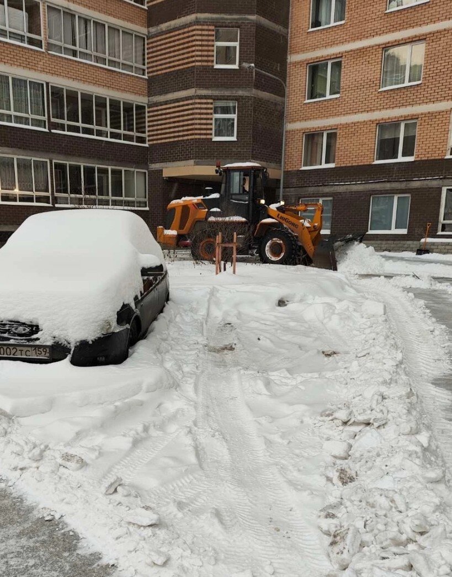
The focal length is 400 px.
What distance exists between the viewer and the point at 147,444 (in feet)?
9.84

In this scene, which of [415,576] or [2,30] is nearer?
[415,576]

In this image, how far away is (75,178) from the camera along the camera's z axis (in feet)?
62.0

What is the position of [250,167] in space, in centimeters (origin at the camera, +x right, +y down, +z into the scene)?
(75, -367, 1220)

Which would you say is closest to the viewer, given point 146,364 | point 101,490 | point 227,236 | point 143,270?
point 101,490

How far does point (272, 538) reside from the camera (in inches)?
86.0

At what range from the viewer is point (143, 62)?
20484 millimetres

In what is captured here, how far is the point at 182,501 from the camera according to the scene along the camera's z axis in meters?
2.43

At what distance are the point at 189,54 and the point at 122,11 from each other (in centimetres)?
414

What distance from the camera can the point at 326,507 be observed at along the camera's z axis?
7.89 feet

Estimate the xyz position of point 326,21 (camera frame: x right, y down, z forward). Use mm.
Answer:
(4800, -12696, 19156)

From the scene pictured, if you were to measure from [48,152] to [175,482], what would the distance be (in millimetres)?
18418

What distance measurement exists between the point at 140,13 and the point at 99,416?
888 inches

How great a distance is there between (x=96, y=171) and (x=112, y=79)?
4.58 meters

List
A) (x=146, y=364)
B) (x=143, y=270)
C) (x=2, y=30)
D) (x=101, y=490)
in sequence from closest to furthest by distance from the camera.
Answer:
1. (x=101, y=490)
2. (x=146, y=364)
3. (x=143, y=270)
4. (x=2, y=30)

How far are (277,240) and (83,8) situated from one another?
49.7 feet

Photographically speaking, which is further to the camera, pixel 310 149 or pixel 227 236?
pixel 310 149

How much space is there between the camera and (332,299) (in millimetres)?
7121

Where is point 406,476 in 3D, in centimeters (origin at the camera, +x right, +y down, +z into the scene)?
(112, 116, 249)

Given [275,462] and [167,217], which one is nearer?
[275,462]

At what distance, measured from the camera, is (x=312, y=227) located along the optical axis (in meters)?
12.1

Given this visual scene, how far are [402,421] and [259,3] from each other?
20.7 meters

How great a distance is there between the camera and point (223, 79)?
18.8 metres
